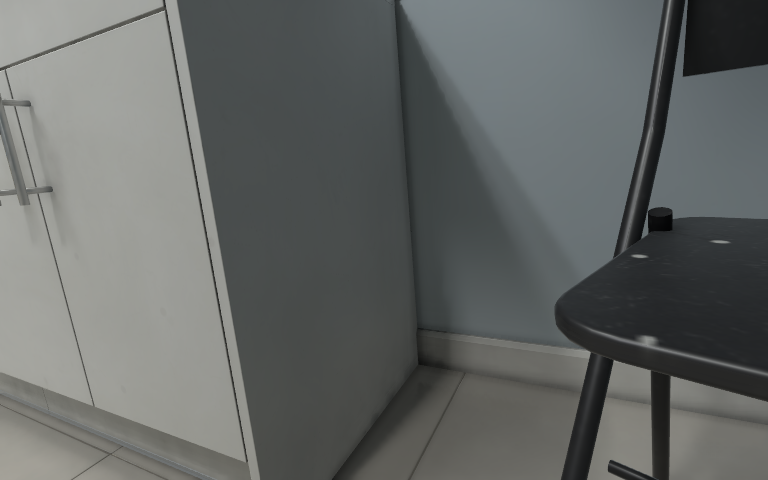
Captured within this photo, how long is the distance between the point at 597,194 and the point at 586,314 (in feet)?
2.170

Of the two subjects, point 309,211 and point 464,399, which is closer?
point 309,211

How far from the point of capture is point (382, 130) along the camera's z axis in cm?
86.1

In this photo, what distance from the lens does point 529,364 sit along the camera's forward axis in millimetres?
938

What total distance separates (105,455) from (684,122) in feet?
4.262

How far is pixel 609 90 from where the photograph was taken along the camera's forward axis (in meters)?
0.760

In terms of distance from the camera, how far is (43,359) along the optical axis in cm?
78.4

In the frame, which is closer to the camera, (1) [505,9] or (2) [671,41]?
(2) [671,41]

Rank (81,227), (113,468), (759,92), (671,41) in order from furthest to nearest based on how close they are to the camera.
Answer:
(113,468) > (759,92) > (81,227) > (671,41)

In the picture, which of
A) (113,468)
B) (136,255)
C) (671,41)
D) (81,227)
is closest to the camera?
(671,41)

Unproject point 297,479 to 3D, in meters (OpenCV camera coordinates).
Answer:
(-0.136, 0.375, 0.628)

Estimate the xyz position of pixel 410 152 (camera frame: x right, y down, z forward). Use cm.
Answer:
(6.4, -21.1, 96.6)

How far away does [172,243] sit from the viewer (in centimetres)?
52.5

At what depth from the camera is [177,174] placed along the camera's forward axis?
0.491 meters

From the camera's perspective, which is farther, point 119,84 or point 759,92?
point 759,92

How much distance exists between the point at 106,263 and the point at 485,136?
74.6 centimetres

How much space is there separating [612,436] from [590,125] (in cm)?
59.9

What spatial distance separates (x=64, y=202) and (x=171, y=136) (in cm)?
28.5

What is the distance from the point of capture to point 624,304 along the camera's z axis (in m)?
0.249

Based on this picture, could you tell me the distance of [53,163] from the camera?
0.609 metres

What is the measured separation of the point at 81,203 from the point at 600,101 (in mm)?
910

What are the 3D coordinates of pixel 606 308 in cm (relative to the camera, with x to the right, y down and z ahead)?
(13.6, 4.2, 24.6)

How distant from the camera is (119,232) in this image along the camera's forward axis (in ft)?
1.879
